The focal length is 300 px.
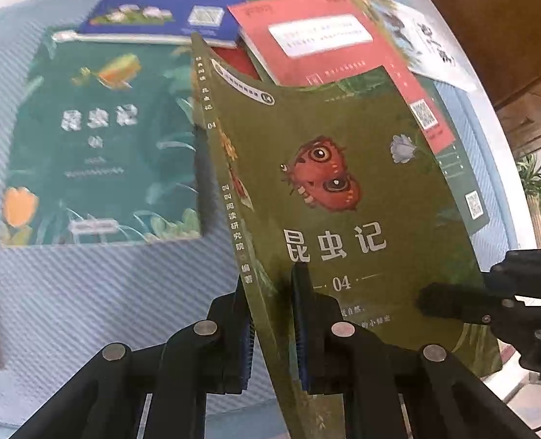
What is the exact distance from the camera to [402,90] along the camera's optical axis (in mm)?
261

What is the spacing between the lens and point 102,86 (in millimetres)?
200

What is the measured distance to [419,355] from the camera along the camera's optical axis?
2.62 inches

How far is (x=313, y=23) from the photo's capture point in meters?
0.246

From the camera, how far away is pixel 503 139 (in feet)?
1.144

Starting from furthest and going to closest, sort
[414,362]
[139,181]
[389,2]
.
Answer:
[389,2], [139,181], [414,362]

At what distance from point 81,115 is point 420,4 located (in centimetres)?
55.1

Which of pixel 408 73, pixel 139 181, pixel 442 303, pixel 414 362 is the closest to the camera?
pixel 414 362

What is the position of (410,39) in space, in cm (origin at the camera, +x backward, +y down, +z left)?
(-31.9, -24.1, -19.2)

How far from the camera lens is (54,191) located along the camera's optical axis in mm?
177

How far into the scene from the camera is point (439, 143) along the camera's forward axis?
0.271m

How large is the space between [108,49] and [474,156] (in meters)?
0.426

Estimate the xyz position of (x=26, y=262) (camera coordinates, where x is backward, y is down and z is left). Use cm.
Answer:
(-16.0, 3.5, 17.3)

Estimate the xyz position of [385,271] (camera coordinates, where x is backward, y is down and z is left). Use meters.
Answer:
(-0.161, 0.031, -0.065)

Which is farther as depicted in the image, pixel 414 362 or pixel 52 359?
pixel 52 359

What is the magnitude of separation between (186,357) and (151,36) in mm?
249

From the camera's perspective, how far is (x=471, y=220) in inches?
11.09

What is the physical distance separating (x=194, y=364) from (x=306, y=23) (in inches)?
11.44

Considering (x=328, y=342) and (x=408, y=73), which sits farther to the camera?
(x=408, y=73)

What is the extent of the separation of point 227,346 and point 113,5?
312mm

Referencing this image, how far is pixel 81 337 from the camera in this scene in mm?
162

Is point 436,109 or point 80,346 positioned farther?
point 436,109

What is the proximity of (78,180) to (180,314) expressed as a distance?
0.120m
